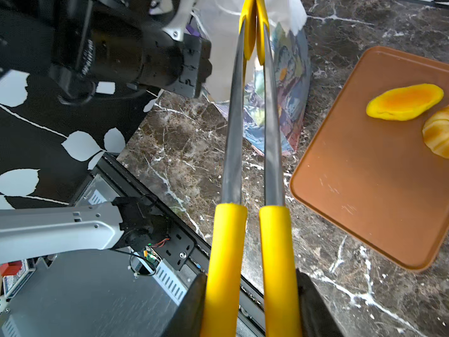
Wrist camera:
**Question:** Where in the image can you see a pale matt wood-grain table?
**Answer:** I can't find the pale matt wood-grain table in this picture.

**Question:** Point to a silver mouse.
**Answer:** The camera can't see the silver mouse from here.

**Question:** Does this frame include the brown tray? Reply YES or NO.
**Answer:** YES

